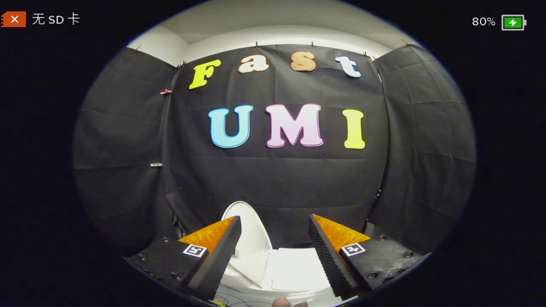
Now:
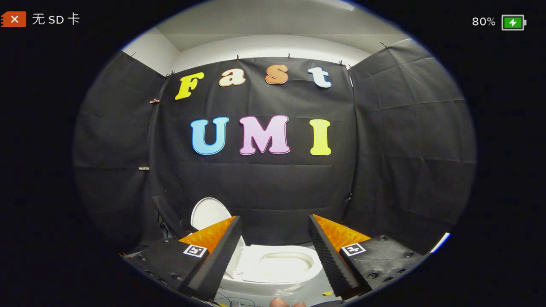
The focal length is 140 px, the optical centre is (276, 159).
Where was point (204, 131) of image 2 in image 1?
[224, 122]
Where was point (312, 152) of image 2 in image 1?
[346, 144]
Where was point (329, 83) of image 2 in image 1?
[358, 73]
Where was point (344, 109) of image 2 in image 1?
[376, 100]
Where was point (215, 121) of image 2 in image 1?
[237, 109]
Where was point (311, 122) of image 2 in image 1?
[344, 112]
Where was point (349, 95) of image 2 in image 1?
[378, 87]
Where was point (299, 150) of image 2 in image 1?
[332, 143]
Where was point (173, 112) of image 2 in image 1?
[187, 102]
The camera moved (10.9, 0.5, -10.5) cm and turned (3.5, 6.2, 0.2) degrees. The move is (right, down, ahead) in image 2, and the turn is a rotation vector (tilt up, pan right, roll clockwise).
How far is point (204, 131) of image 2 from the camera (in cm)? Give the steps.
Match in image 1: (224, 122)
Lens distortion: too large to triangulate
Depth ≈ 96.5 cm
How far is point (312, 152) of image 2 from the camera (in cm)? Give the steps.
Match in image 1: (346, 144)
Lens distortion: too large to triangulate
Depth ≈ 100.4 cm
